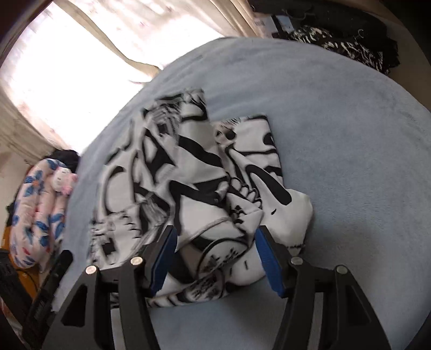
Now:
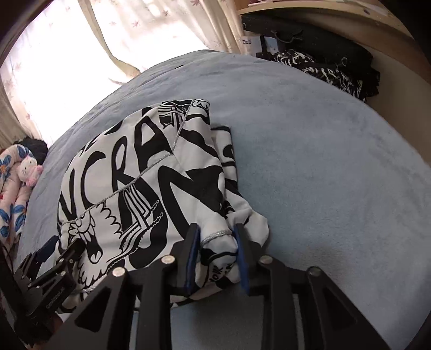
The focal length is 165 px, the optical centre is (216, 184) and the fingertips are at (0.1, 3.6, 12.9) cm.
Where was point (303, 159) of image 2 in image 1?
[342, 143]
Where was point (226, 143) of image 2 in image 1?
[266, 131]
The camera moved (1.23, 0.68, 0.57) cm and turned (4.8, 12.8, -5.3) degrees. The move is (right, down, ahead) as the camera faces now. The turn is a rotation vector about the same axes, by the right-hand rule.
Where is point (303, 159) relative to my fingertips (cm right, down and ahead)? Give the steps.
In image 1: (342, 143)
Lens distortion: too large to triangulate
Depth ≈ 17.6 cm
Right of the camera ≈ 10.4 cm
Down from the camera ≈ -3.0 cm
From the fingertips = (right, down, depth) - fingertips = (10.4, -3.0, 17.6) - (0.1, 3.6, 12.9) = (10.3, -6.6, 4.7) cm
Would closing now pinch that exact spot? no
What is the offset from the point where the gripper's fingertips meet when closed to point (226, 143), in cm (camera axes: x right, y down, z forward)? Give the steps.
In image 1: (266, 131)
Lens distortion: small
With the camera's turn undone = (266, 131) rotated by (-4.8, -12.8, 5.3) degrees = (231, 151)
Parallax in y = 151 - 143 = 8 px, too small to triangulate
Depth ≈ 20.8 cm
Right of the camera = (x - centre x) × depth / focal length = (226 - 216) × 20.8 / 165 = 1.3 cm
Down from the camera = (y - centre y) × depth / focal length = (143 - 184) × 20.8 / 165 = -5.2 cm
From the fingertips = (right, down, depth) - fingertips = (1.3, -5.2, 20.8) - (0.1, 3.6, 12.9) = (1.2, -8.8, 7.9) cm
Would closing now pinch that exact spot? no
